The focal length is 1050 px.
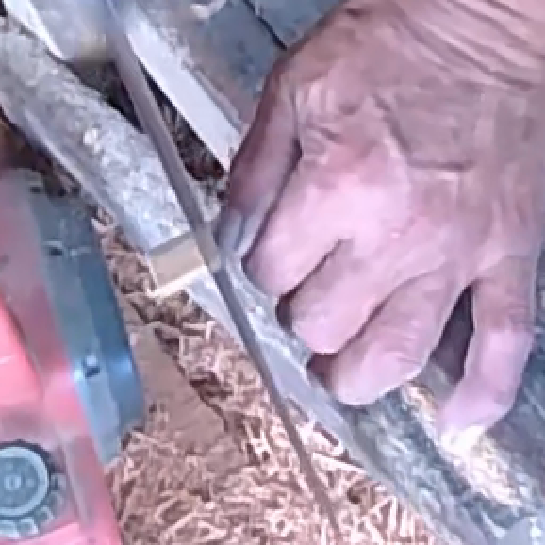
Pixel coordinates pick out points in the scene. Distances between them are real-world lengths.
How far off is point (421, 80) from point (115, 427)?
30.0 cm

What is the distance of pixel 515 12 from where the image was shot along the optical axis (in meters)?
0.31

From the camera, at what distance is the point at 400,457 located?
1.153 ft

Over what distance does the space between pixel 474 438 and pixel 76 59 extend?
0.29 meters

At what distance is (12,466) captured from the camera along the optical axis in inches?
18.25

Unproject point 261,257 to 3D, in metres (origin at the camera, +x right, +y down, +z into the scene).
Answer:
(-0.004, -0.005, 0.320)

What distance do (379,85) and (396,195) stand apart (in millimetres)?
33

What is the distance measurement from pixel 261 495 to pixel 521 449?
0.839ft

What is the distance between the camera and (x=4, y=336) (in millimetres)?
459

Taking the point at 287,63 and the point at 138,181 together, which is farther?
the point at 138,181

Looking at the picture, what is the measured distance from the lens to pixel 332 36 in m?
0.32

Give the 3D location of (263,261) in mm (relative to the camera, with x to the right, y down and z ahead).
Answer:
(-3, -3, 320)

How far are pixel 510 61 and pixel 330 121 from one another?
0.06m

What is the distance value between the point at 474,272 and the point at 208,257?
3.20 inches

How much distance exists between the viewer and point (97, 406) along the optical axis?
1.701 ft

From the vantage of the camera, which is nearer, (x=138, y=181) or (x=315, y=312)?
(x=315, y=312)

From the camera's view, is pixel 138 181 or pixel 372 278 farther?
pixel 138 181

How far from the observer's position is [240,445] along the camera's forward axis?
573 millimetres

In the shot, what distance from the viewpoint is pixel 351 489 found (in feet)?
1.78

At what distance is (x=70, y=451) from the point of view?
0.51 meters

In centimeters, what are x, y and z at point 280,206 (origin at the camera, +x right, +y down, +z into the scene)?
(0.2, -2.0, 31.5)
